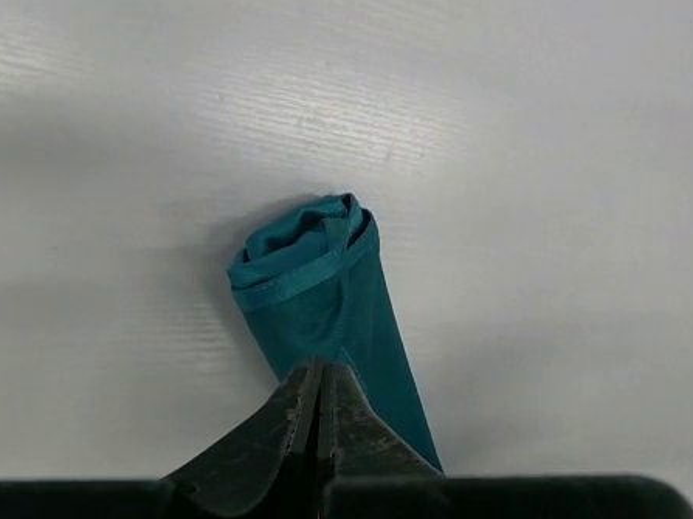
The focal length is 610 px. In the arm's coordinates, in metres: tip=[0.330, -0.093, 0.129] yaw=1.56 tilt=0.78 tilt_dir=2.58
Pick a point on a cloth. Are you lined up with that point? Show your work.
Cloth: at (306, 276)
Where the gripper would land if lowered straight down: (201, 281)
Gap right in the picture ≈ 0.034 m
Gap up in the picture ≈ 0.003 m
Picture right, in the arm's axes = (cos(yaw), sin(yaw)) = (cos(1.56), sin(1.56)) = (0.011, 1.000)
Picture up, in the arm's axes = (-sin(yaw), cos(yaw)) = (-1.000, 0.011)
Move = gap right × picture right + gap up × picture up = 0.034 × (0.011, 1.000) + 0.003 × (-1.000, 0.011) = (-0.003, 0.034) m
New position = tip + move = (0.330, -0.093) + (-0.003, 0.034) = (0.327, -0.059) m
Distance to move = √((-0.003)² + 0.034²) = 0.034 m
Lined up (within 0.02 m)? 0.034 ≥ 0.02, so no
